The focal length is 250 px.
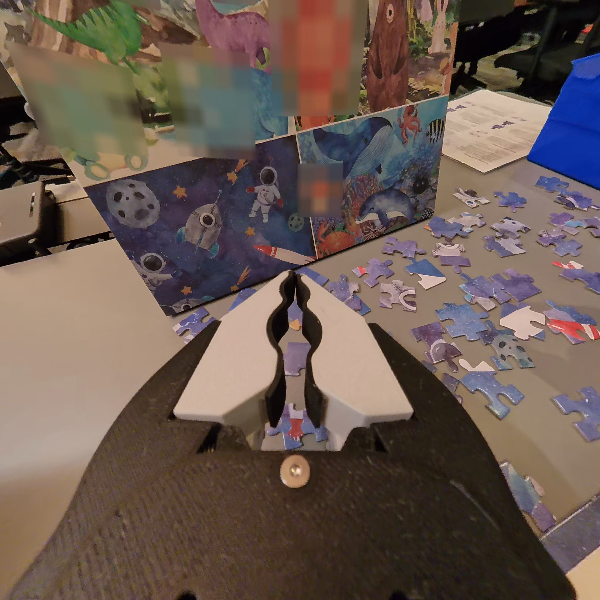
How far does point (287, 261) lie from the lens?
0.799 ft

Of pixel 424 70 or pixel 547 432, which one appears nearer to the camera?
pixel 547 432

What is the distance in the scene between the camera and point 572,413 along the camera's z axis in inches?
6.52

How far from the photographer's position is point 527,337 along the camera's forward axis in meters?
0.198

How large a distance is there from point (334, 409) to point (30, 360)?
0.269m

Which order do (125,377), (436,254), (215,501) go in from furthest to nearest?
1. (436,254)
2. (125,377)
3. (215,501)

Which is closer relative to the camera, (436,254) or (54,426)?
(54,426)

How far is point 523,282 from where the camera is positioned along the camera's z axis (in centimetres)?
23.0

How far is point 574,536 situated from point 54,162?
8.975 feet

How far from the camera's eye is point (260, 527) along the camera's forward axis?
0.043 m

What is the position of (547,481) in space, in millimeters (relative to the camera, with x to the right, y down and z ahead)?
(143, 104, 145)

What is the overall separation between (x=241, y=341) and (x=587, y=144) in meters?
0.461

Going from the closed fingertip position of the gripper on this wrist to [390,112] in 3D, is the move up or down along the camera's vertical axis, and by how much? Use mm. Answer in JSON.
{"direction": "up", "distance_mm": 145}

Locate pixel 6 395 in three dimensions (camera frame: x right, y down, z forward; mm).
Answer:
(-222, 72, 190)

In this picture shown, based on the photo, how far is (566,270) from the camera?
235mm

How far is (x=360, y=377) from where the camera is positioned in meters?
0.074

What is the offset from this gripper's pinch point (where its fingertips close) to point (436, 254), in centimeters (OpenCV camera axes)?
(13.9, -3.2, 10.3)

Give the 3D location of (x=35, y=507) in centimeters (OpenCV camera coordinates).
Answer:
(-15.6, 12.3, 14.9)

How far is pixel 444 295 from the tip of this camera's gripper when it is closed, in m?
0.150

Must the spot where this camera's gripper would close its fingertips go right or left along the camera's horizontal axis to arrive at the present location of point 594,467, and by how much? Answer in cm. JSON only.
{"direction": "right", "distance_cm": 17.2}

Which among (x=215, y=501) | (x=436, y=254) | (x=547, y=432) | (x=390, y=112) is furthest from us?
(x=436, y=254)

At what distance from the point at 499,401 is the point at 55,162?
2.696 meters

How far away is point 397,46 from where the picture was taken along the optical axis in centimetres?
19.2

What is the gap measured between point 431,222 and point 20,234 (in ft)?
1.487

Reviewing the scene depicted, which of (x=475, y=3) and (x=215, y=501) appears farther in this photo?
(x=475, y=3)

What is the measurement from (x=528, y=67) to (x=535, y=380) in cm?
227.1

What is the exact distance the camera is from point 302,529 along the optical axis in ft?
0.140
